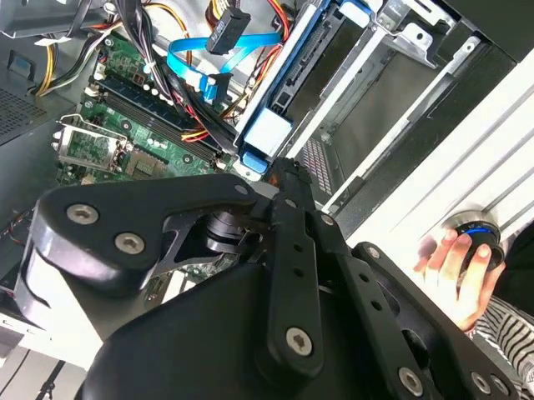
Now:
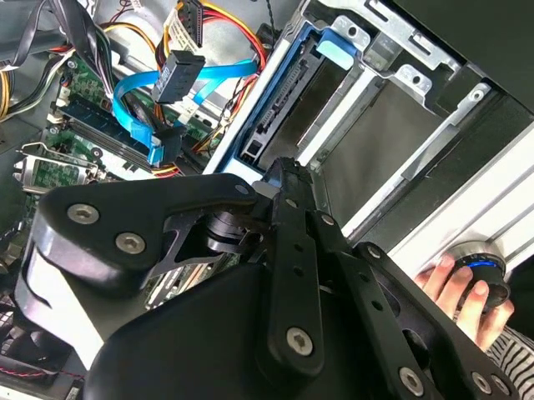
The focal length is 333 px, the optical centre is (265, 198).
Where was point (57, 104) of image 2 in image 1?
[95, 78]
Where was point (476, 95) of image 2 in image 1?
[469, 47]
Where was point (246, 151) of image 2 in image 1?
[276, 102]
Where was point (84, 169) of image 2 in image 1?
[115, 140]
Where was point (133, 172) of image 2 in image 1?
[160, 144]
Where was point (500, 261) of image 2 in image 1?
[495, 228]
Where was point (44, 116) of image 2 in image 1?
[80, 91]
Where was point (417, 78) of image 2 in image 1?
[420, 35]
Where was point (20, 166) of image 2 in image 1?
[58, 136]
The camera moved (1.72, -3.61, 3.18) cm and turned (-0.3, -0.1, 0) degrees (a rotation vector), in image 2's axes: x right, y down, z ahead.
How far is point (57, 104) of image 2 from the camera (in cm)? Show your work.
In image 1: (95, 78)
Lens distortion: small
Corrected for the turn = (95, 78) rotated by (0.3, 0.1, 0) degrees = (95, 76)
Parallax in x = 95 - 57 = 38 px
Pixels from centre = 95 - 265 = -170 px
Depth = (focal length × move right - pixels from centre × move ahead) / parallax = (333 × 1.72 - (-170) × 3.18) / 38 = (572.76 - (-540.6)) / 38 = 1113.36 / 38 = 29.3 cm
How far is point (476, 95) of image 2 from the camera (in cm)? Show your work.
In image 1: (469, 47)
Lens distortion: small
Corrected for the turn = (469, 47) rotated by (0.3, 0.1, 0) degrees = (470, 45)
Parallax in y = 45 - 95 = -50 px
Pixels from centre = 45 - 198 = -153 px
Depth = (focal length × move down - pixels from centre × move ahead) / parallax = (333 × (-3.61) - (-153) × 3.18) / (-50) = (-1202.13 - (-486.54)) / (-50) = -715.59 / (-50) = 14.3 cm
